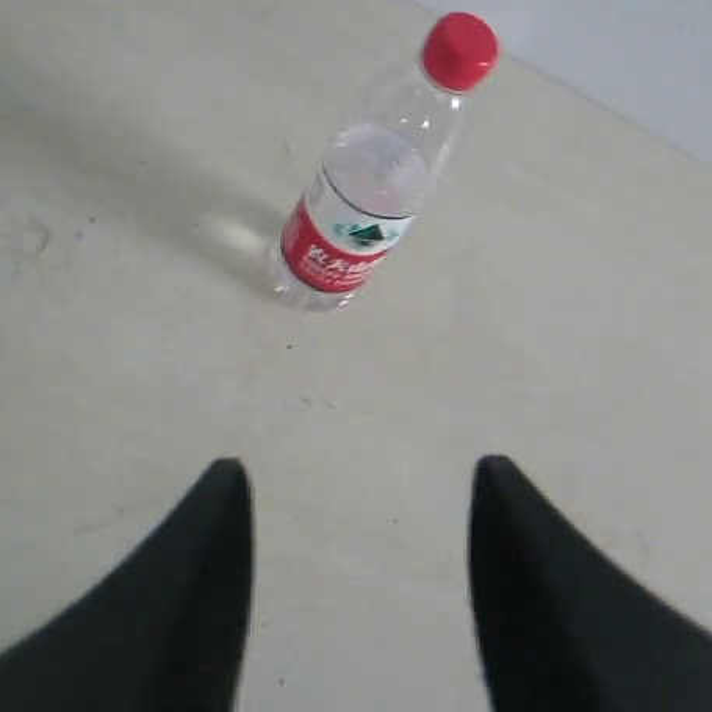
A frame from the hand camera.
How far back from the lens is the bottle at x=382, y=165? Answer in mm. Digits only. 399
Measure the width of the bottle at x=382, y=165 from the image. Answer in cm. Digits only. 6.0
